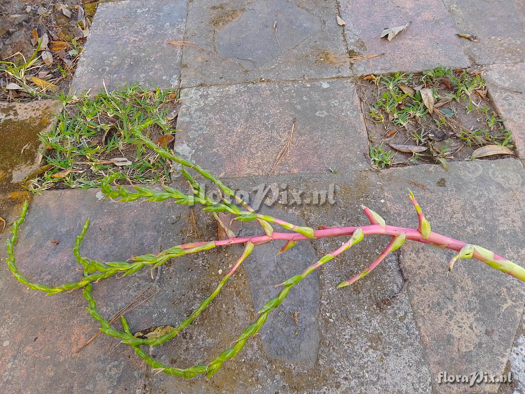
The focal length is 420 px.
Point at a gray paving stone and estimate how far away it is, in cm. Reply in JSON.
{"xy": [268, 124], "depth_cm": 89.5}
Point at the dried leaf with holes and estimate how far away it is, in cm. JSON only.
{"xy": [491, 150], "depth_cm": 82.1}
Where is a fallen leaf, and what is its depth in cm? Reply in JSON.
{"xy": [154, 332], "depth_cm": 66.8}
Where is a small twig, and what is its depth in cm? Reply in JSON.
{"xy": [283, 149], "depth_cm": 85.5}
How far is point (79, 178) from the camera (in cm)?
84.3
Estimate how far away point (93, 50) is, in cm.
107.0
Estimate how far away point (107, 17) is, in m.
1.147
